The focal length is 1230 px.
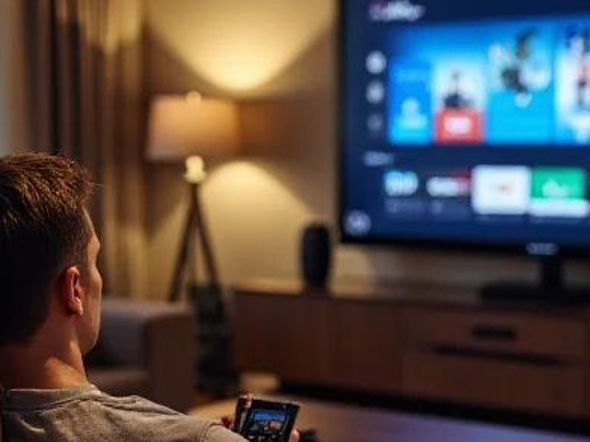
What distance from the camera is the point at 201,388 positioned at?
5377 mm

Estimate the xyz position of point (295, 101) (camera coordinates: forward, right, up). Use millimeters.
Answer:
(5504, 0, 529)

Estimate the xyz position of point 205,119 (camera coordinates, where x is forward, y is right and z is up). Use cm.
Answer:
(531, -38, 43)

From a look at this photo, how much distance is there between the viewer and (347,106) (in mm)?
5135

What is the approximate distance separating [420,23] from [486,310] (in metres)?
1.19

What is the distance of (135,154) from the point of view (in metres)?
5.88

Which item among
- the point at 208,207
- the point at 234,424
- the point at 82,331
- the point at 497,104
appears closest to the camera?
the point at 82,331

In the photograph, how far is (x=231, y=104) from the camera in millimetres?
5454

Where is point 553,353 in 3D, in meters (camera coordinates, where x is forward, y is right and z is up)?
(4.41, 0.93, -0.48)

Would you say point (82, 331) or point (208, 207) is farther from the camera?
point (208, 207)

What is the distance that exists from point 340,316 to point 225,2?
1.70 m

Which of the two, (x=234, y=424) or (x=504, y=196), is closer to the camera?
(x=234, y=424)

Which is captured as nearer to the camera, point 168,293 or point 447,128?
point 447,128

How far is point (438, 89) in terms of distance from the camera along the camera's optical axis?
489 cm

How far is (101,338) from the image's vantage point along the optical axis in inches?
157

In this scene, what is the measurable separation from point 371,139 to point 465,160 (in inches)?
17.1

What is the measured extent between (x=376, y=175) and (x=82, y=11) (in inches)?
60.1

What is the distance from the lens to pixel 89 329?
1.44 m

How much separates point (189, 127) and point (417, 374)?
147 centimetres

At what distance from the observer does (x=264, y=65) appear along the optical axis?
5.61 m

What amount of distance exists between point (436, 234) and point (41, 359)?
368 cm

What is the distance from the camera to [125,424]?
1261 millimetres

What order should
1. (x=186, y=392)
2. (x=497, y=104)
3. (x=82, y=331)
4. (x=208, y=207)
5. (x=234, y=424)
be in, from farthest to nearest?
(x=208, y=207)
(x=497, y=104)
(x=186, y=392)
(x=234, y=424)
(x=82, y=331)
